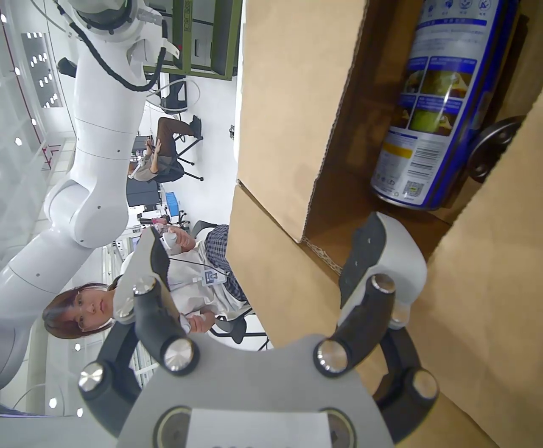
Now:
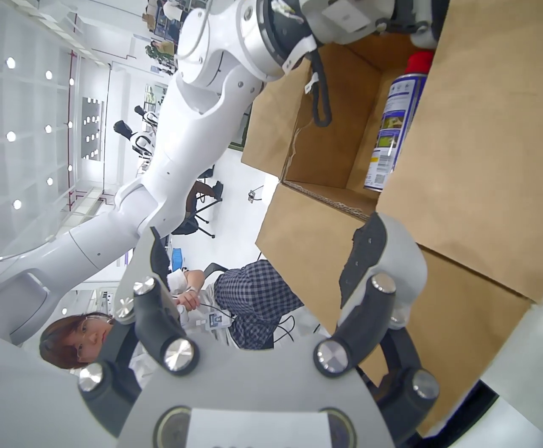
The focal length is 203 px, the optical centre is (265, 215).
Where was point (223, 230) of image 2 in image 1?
[210, 171]
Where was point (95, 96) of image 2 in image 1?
[34, 28]
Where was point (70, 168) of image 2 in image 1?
[34, 121]
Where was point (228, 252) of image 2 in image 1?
[219, 195]
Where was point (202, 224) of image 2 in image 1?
[188, 167]
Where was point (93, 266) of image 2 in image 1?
[44, 288]
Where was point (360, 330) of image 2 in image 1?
on the gripper
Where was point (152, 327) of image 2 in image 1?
on the gripper
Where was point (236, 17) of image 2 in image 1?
out of view
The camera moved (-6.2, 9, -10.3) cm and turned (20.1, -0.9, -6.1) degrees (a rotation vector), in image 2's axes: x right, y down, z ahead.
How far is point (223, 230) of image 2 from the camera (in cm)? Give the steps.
Match in image 1: (210, 171)
Lens distortion: small
Without the rotation = (210, 171) rotated by (-20.1, 0.9, 6.1) degrees = (215, 238)
Disparity in x = 215 - 223 = -8 px, too small to triangulate
Estimated depth: about 269.4 cm
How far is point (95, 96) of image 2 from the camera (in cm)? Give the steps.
Match in image 1: (34, 28)
Lens distortion: too large to triangulate
Estimated depth: about 477.3 cm
